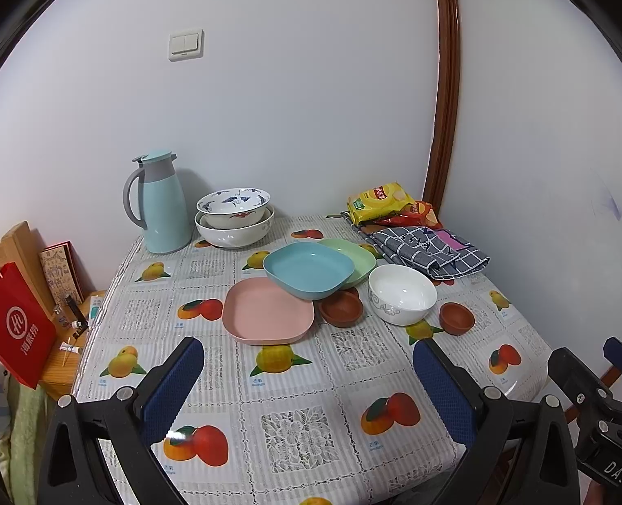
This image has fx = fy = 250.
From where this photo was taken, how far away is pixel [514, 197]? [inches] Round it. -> Roughly 20 in.
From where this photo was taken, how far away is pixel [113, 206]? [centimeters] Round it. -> Roughly 56 cm.
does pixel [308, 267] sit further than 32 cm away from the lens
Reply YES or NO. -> YES.
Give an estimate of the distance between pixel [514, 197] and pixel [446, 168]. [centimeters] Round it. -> Roughly 30 cm.
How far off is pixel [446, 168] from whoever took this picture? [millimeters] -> Roughly 764 mm.
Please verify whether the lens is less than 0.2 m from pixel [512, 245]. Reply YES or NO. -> NO.
